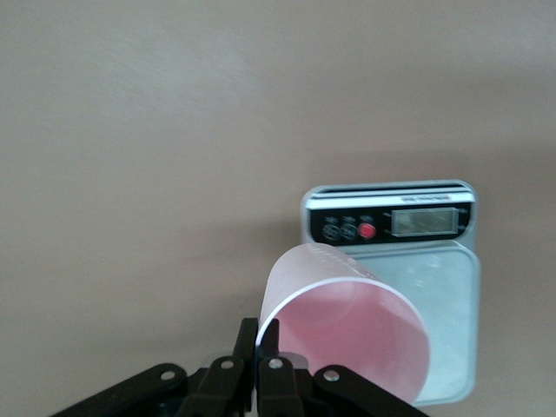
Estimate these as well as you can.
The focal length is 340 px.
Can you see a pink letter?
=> nope
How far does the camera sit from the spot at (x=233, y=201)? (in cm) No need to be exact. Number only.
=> 28
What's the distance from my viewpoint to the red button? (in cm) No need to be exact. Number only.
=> 27
